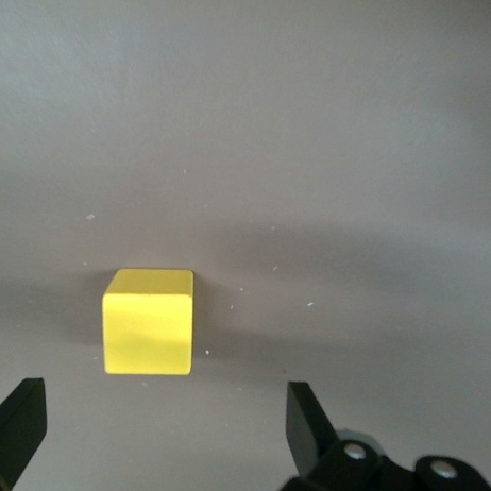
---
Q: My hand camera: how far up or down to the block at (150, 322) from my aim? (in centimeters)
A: 0.5 cm up
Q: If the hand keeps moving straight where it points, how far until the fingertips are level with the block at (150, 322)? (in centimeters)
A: ~7.3 cm
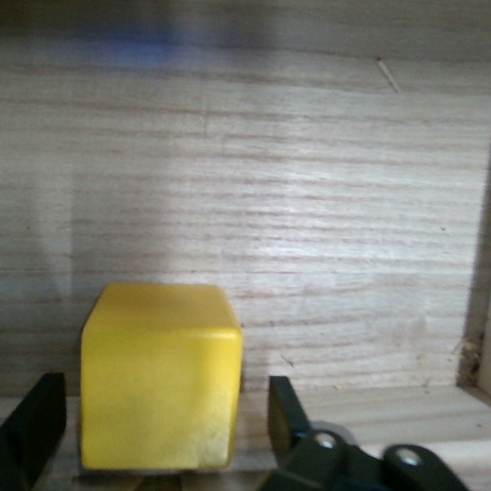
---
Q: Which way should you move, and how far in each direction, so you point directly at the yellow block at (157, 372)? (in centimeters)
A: 0.2 cm to the left and 2.3 cm up
